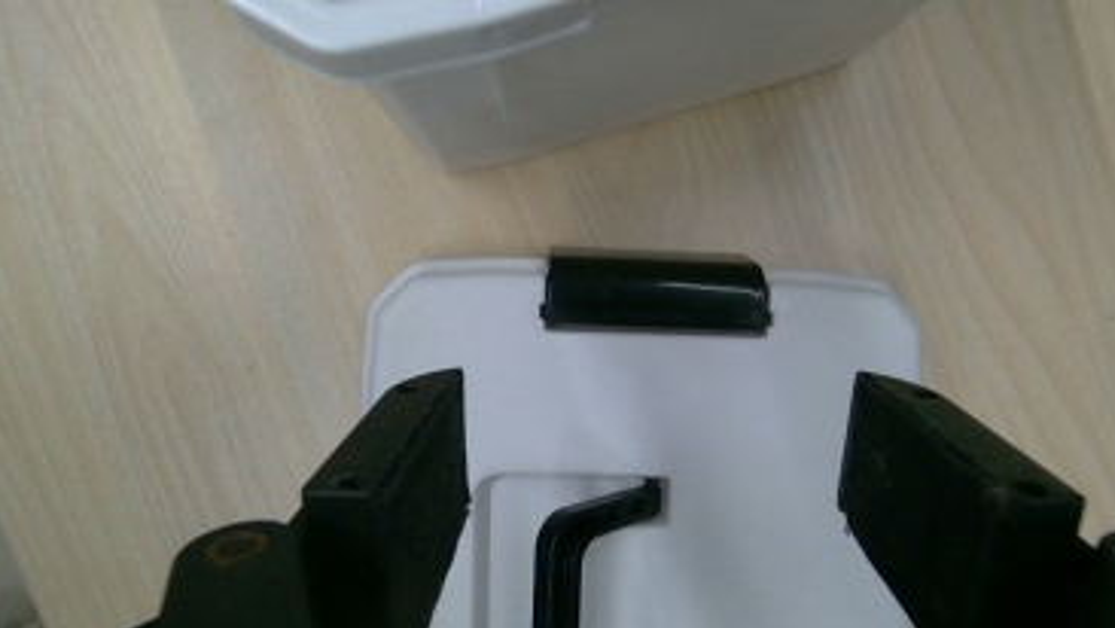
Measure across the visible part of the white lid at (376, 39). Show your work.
Real span ≈ 4.3 cm
Endpoints: (260, 39), (555, 39)
Apparent span = 555 - 260 = 295 px
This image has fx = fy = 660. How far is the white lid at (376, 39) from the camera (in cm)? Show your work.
Depth = focal length × real span / apparent span = 660 × 4.3 / 295 = 9.6 cm
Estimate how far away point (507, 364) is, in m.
0.199
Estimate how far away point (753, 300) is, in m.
0.201
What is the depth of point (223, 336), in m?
0.219
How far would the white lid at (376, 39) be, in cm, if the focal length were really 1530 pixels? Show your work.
Depth = focal length × real span / apparent span = 1530 × 4.3 / 295 = 22.3 cm
